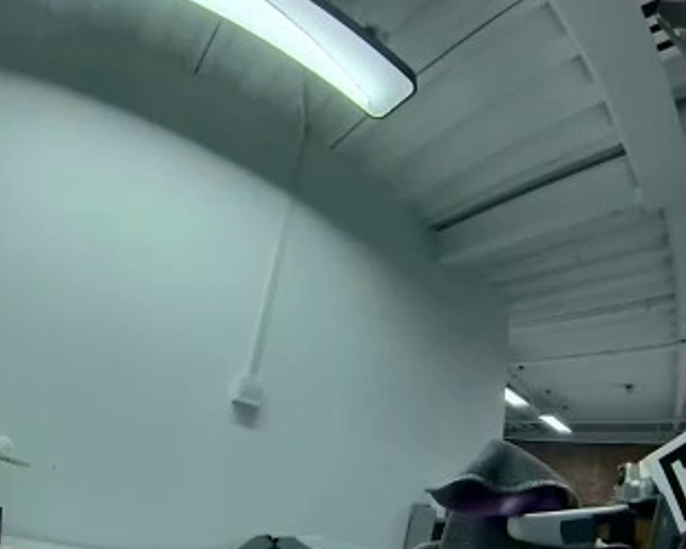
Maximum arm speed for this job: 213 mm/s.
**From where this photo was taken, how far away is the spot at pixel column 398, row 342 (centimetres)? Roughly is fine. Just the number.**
160

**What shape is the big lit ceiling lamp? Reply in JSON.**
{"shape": "long, curved strip with a rounded end"}

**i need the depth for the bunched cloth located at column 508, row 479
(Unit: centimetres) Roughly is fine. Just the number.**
24

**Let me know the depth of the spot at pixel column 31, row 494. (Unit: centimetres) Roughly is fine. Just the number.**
49

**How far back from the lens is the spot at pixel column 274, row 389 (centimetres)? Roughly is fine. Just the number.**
109

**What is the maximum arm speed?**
213 mm/s

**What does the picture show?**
A tilted indoor view of a pale wall and a beamed ceiling with a bright light, with some dark cloth and other items along the bottom edge.

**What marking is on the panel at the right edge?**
A bold black-and-white pattern

